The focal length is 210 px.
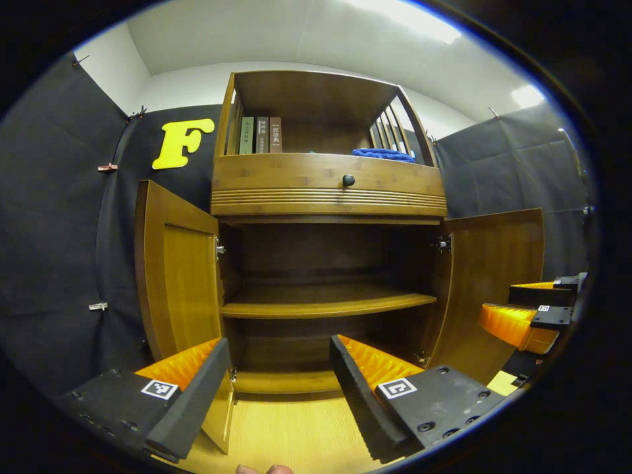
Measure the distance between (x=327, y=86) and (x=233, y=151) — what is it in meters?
0.436

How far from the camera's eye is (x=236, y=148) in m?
0.570

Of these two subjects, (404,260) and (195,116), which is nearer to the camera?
(404,260)

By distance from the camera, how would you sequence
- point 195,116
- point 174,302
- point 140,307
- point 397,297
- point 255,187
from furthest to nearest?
1. point 195,116
2. point 397,297
3. point 255,187
4. point 174,302
5. point 140,307

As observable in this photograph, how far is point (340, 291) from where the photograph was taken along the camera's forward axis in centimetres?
61.6

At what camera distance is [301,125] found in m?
0.833

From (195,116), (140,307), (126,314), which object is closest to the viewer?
(140,307)

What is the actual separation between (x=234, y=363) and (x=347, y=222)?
536 millimetres

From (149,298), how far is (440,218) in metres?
0.580

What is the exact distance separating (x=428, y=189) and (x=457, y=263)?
0.213 m

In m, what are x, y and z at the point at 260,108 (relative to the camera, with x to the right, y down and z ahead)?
(-0.195, -0.592, 0.680)

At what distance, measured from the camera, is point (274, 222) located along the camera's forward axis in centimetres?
42.0

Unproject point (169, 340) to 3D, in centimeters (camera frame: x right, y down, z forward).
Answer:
(-12.9, 11.0, 13.7)

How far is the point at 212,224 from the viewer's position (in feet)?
1.152

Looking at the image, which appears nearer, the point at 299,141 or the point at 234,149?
the point at 234,149

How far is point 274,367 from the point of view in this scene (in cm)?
54.8

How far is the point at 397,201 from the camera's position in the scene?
1.491 feet

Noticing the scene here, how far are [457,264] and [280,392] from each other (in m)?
0.578

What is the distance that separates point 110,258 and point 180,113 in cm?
91.9

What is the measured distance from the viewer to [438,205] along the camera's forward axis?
0.467m

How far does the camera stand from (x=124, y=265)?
63.3cm

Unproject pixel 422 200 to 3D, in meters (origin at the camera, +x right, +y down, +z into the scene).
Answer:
(0.263, -0.099, 0.462)

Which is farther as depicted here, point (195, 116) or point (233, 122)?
point (195, 116)
